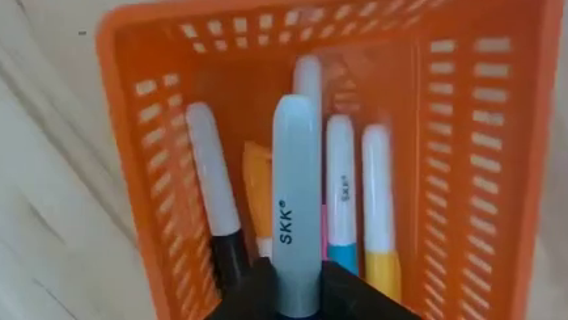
1. Gripper pointing at the orange basket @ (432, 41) with under 30 mm of offset from its axis?
No.
2. need to line up on the yellow marker @ (382, 273), how much each way
(Unit: mm)
42 mm right; 33 mm down.
3. tcp to the yellow marker @ (382, 273) along the approach axis, how far
(Unit: mm)
58 mm.
